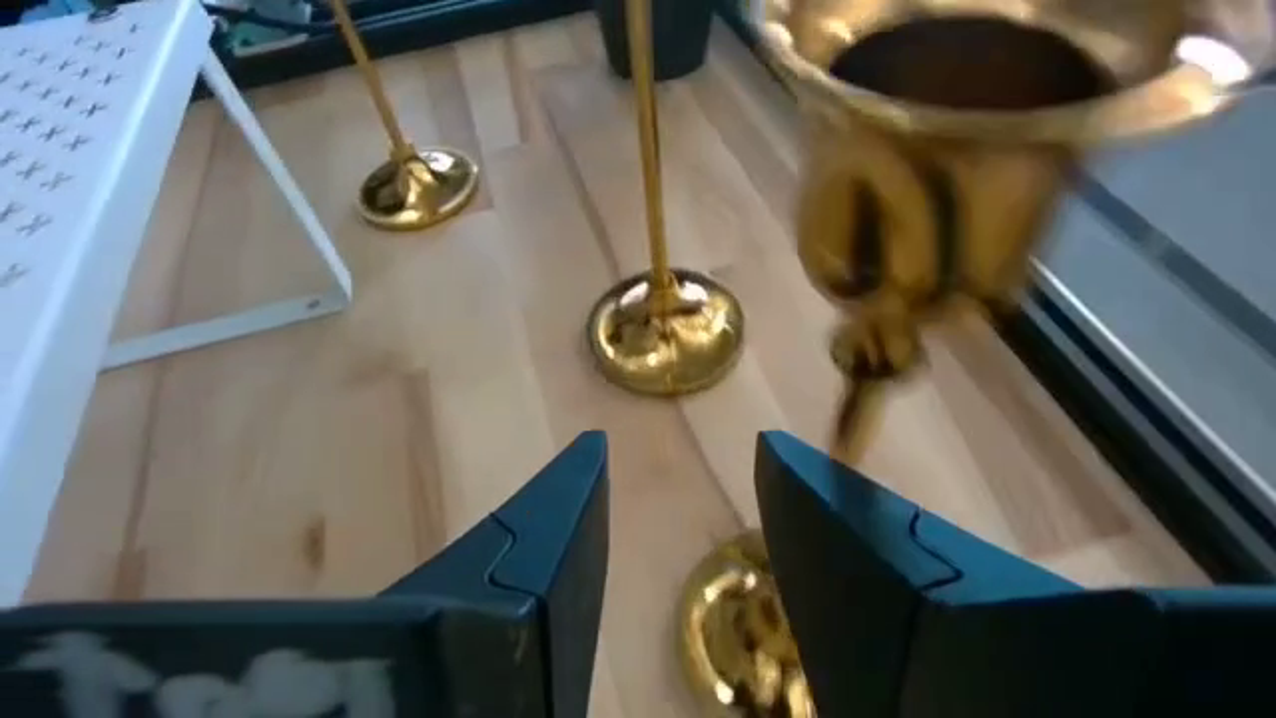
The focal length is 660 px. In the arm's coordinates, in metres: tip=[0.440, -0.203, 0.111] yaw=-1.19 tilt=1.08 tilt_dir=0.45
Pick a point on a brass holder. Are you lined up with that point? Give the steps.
Brass holder: at (419, 188)
Spot straight below the gripper: (715, 666)
Offset right in the image ~ -0.137 m
Offset up in the image ~ 0.238 m
Image right, in the arm's axes = (cos(yaw), sin(yaw)) = (cos(-1.19), sin(-1.19)) = (0.372, -0.928)
Image up, in the arm's axes = (-sin(yaw), cos(yaw)) = (0.928, 0.372)
Move = offset right * image right + offset up * image up = -0.137 * (0.372, -0.928) + 0.238 * (0.928, 0.372) = (0.170, 0.216) m
New position = tip + move = (0.440, -0.203) + (0.170, 0.216) = (0.610, 0.013) m
Distance to move = sqrt(0.170**2 + 0.216**2) = 0.275 m
Lined up (within 0.02 m)? 0.275 >= 0.02, so no
